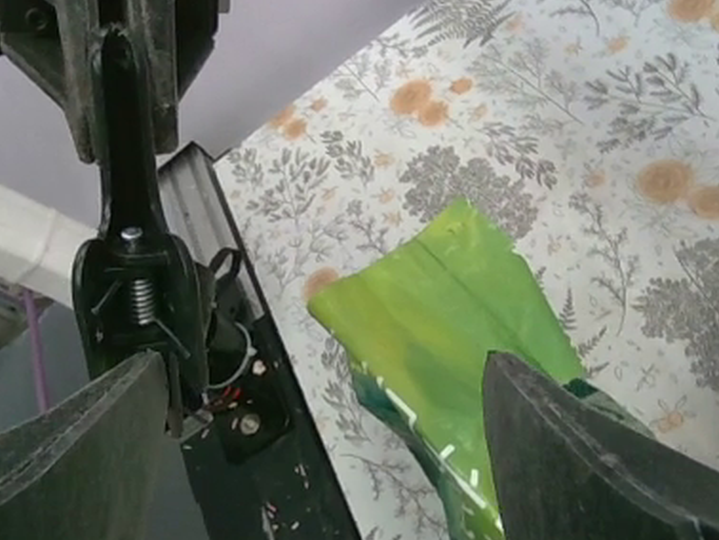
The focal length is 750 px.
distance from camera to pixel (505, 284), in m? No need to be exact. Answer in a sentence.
From the lens, pixel (505, 284) is about 0.40 meters away.

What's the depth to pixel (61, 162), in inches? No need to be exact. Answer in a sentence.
The distance between the lens and pixel (61, 162) is 33 inches.

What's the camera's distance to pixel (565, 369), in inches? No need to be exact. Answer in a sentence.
Pixel (565, 369) has a depth from the camera of 15 inches.

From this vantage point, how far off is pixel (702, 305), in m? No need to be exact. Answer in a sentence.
Pixel (702, 305) appears at a camera distance of 0.52 meters.

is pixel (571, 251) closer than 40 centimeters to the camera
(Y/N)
N

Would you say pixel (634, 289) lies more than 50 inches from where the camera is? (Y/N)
N

